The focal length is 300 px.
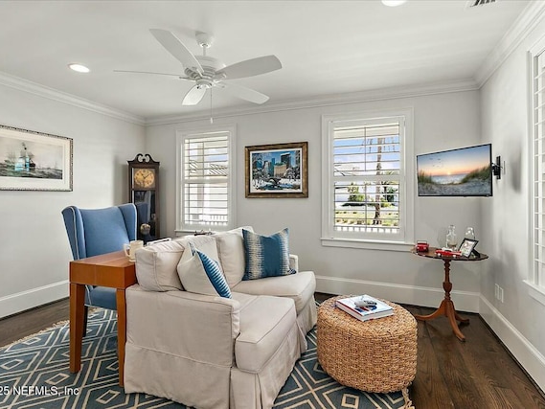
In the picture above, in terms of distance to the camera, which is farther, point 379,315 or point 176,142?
point 176,142

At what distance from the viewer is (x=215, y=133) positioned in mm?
4468

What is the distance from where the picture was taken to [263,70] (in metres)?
2.16

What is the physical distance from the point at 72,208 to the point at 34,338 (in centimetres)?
128

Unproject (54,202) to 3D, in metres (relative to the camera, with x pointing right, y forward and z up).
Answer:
(-2.65, 3.73, 0.02)

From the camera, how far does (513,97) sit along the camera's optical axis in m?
2.37

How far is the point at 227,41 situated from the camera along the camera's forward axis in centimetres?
247

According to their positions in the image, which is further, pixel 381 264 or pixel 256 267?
pixel 381 264

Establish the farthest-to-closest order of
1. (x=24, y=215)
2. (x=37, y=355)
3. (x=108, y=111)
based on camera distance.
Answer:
(x=108, y=111) → (x=24, y=215) → (x=37, y=355)

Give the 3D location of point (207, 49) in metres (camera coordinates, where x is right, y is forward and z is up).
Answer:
(-0.55, 2.58, 1.32)

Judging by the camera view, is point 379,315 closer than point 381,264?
Yes

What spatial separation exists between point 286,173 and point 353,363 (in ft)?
8.41

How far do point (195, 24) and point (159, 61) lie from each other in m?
0.80

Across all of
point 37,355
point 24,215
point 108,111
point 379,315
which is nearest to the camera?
point 379,315

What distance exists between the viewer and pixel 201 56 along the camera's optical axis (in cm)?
221

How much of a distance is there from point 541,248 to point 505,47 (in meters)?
1.62

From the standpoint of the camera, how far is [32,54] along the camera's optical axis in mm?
2747

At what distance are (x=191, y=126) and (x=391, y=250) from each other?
3342 mm

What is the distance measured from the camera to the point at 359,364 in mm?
1886

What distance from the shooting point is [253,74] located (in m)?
2.19

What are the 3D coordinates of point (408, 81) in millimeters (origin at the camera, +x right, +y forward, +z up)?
(1502, 3294, 1351)

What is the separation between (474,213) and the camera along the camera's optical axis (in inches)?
127

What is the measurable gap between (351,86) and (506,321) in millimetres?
2754
